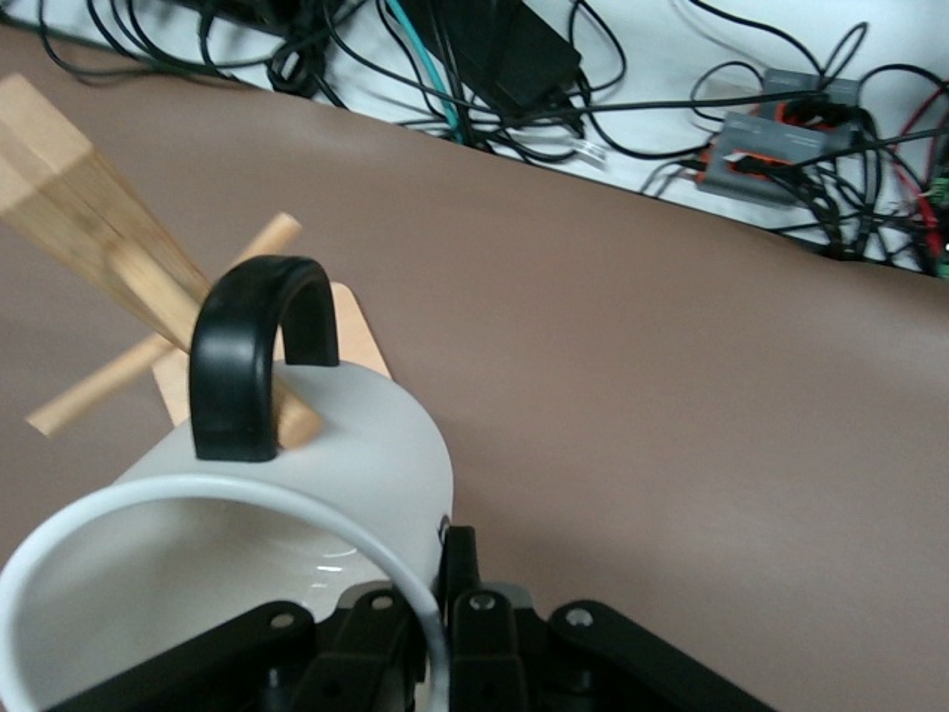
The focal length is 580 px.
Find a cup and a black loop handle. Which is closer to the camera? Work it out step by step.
Cup: pixel (196, 540), depth ≈ 16.8 cm
Black loop handle: pixel (269, 292), depth ≈ 11.5 cm
Depths: 11.5 < 16.8
Closer: black loop handle
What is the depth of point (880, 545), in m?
0.475
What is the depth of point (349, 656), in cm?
9.4
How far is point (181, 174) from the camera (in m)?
0.484
